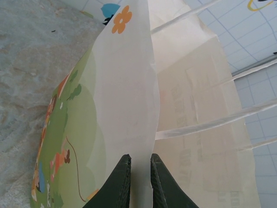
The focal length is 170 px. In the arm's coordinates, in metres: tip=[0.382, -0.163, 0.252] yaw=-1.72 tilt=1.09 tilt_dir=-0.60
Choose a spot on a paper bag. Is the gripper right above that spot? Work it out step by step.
Paper bag: pixel (130, 86)
Going straight down, the gripper lands at: (140, 163)
Gap right in the picture ≈ -0.005 m
Gap up in the picture ≈ 0.051 m
Picture right, in the arm's axes = (cos(yaw), sin(yaw)) = (cos(-1.72), sin(-1.72)) = (-0.149, -0.989)
Picture up, in the arm's axes = (-sin(yaw), cos(yaw)) = (0.989, -0.149)
Move = gap right × picture right + gap up × picture up = -0.005 × (-0.149, -0.989) + 0.051 × (0.989, -0.149) = (0.051, -0.003) m
Target = tip + move = (0.382, -0.163) + (0.051, -0.003) = (0.433, -0.166) m
Length of the move = √(0.051² + (-0.003)²) = 0.051 m
Lined up (within 0.02 m)? 0.051 ≥ 0.02, so no
